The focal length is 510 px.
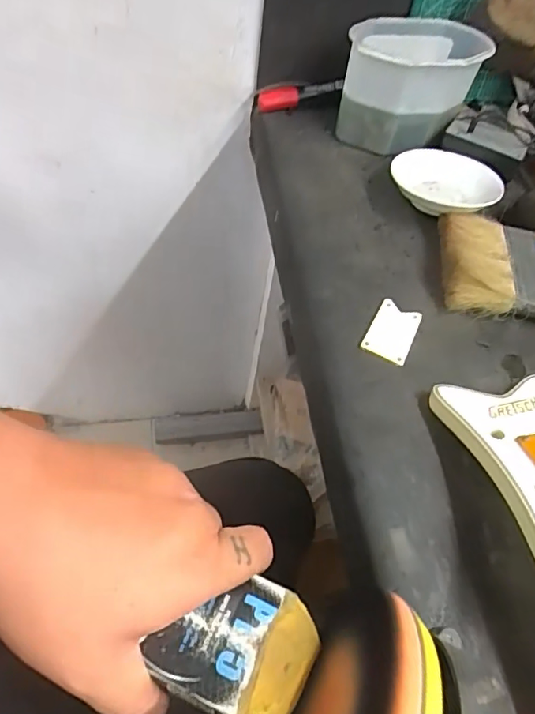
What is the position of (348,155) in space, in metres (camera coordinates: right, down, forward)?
(0.083, -0.207, 0.527)

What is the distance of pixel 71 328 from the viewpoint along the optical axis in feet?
2.81

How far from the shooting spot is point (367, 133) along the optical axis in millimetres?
525

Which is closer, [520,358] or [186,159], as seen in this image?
[520,358]

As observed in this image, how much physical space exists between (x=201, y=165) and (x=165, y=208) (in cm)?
8.5

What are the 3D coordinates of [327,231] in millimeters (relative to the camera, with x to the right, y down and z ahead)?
(54, -113, 459)

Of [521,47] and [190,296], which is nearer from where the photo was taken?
[521,47]

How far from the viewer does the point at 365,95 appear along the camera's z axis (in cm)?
51.5

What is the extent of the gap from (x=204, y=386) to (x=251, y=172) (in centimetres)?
49.8

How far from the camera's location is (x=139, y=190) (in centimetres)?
65.6

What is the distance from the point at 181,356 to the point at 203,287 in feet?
0.59

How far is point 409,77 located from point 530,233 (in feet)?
0.59

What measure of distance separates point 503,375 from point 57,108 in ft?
1.69

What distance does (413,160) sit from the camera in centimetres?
50.6

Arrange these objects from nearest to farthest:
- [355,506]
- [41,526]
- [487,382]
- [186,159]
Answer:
[41,526] → [355,506] → [487,382] → [186,159]

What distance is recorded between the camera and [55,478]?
0.735ft

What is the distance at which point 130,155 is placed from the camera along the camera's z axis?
2.002 ft

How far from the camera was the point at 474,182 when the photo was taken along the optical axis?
489 mm

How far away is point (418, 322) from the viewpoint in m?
0.42

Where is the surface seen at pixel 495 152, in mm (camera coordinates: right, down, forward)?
(225, -202, 507)

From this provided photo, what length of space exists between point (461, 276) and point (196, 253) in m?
0.45

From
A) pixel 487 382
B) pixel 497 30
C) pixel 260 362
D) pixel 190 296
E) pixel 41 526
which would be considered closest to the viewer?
pixel 41 526

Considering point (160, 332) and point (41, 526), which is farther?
point (160, 332)
